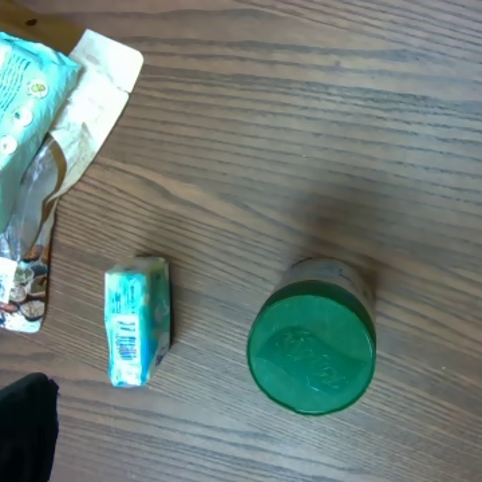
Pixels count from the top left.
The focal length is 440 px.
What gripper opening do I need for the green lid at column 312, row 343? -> 6.2 centimetres
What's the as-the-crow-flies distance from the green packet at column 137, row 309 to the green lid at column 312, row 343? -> 11.7 centimetres
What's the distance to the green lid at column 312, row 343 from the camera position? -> 21.6 centimetres
